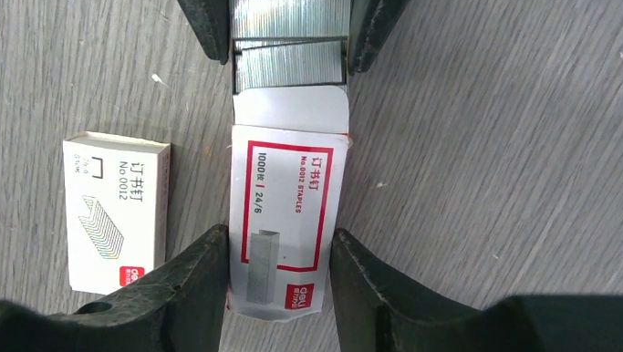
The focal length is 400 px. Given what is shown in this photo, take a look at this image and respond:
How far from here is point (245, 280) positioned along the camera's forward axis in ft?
0.443

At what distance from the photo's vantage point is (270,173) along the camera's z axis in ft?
0.404

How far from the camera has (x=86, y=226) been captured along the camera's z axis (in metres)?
0.126

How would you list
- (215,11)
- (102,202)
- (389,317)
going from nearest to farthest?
(389,317), (215,11), (102,202)

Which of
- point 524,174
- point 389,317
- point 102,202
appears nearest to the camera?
point 389,317

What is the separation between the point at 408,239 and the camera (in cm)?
15.4

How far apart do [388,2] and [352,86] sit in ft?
0.146

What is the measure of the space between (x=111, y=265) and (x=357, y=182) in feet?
0.299

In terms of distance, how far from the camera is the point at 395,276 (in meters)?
0.095

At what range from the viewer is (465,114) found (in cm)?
14.0

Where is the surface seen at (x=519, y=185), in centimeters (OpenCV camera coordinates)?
(7.6, 0.4, 14.9)

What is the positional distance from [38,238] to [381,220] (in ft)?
0.435

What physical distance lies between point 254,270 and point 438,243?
0.072m

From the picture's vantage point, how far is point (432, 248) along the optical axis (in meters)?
0.156

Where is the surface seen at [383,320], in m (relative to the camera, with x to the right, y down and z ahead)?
(0.012, 0.025, 0.067)

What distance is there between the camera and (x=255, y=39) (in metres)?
0.116

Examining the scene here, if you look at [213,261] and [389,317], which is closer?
[389,317]

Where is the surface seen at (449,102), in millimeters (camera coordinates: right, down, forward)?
(47, -25, 138)

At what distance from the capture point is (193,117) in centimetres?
13.4

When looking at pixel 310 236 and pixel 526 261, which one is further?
pixel 526 261

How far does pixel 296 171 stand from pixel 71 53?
0.084 meters

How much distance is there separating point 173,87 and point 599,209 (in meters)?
0.162

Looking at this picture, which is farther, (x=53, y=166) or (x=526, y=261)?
(x=526, y=261)
